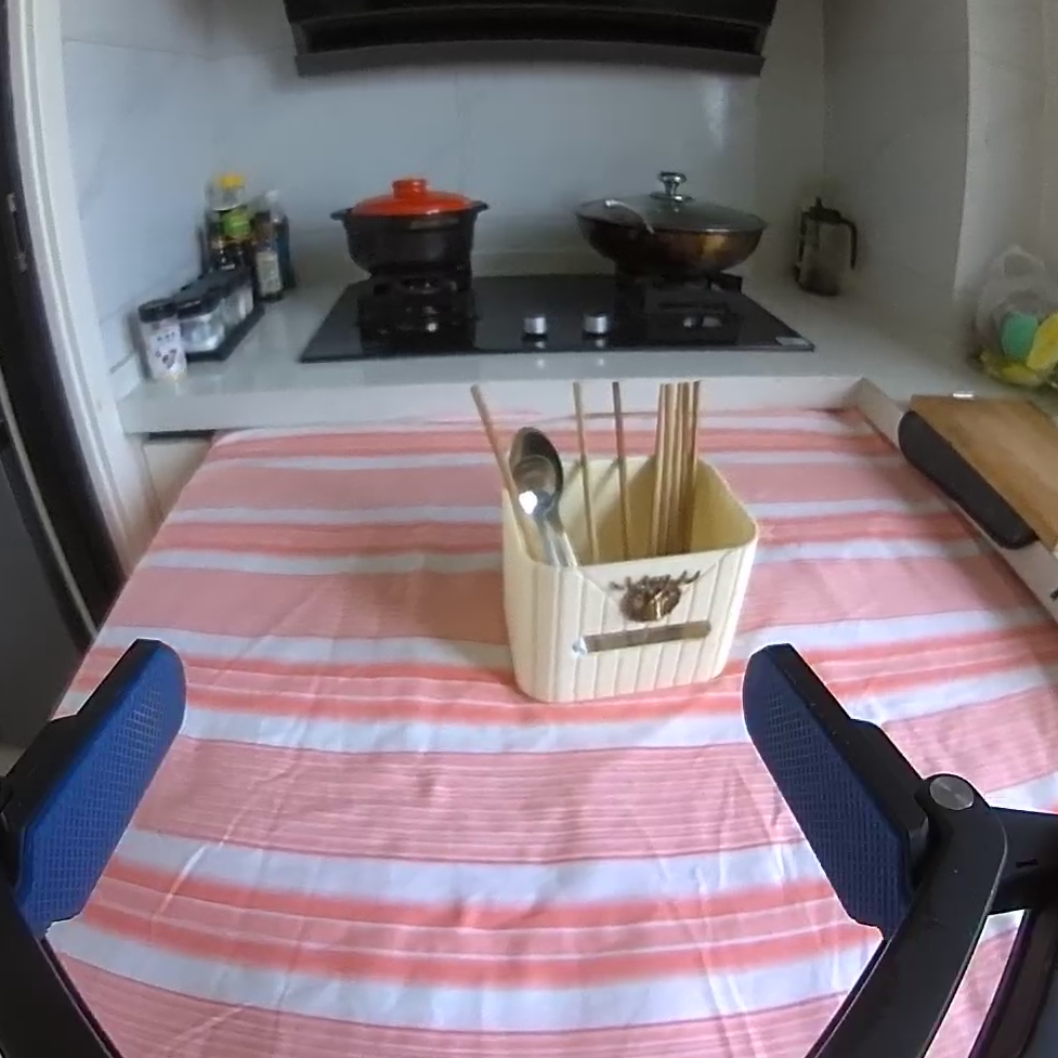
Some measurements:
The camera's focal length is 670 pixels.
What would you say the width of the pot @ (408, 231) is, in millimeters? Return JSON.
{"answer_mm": 203}
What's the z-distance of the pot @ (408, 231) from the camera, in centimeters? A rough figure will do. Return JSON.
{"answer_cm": 97}
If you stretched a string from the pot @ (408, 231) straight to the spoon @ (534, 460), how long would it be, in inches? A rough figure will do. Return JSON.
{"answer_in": 24}
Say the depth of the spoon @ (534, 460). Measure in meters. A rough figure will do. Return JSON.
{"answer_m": 0.48}
